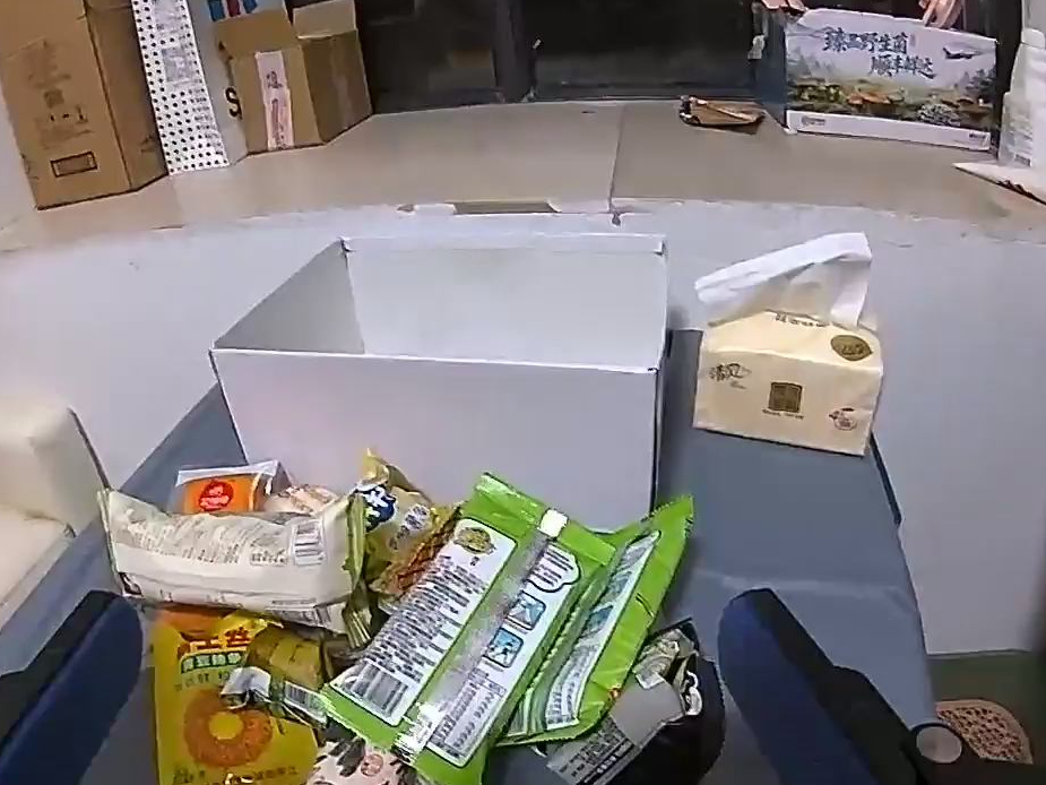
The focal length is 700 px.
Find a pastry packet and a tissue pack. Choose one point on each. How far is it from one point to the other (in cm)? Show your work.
Pastry packet: at (469, 633), depth ~ 29.4 cm
Tissue pack: at (777, 373), depth ~ 42.5 cm
Difference in the image plane ~ 24.8 cm
Depth difference = 42.5 - 29.4 = 13.1 cm
Distance = sqrt(difference in the image plane**2 + depth difference**2) = sqrt(24.8**2 + 13.1**2) = 28.0 cm
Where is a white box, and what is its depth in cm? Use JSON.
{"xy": [337, 373], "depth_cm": 41.5}
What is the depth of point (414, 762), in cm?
25.9
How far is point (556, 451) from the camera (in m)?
0.39
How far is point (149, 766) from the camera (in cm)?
31.1
